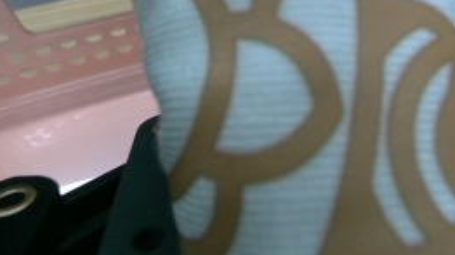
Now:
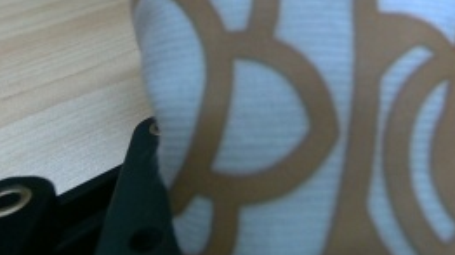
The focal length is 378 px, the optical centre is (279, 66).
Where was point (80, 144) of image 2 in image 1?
hidden
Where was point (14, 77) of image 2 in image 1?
hidden
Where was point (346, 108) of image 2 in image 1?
moved
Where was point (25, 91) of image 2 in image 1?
hidden
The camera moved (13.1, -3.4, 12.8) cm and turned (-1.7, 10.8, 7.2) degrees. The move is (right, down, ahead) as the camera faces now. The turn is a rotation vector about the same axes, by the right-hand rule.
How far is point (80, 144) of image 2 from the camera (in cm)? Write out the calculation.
Same point in image 1: hidden, so can't triangulate
Depth: about 16.4 cm
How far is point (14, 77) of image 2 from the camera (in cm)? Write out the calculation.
Same point in image 1: hidden, so can't triangulate
Depth: about 17.6 cm
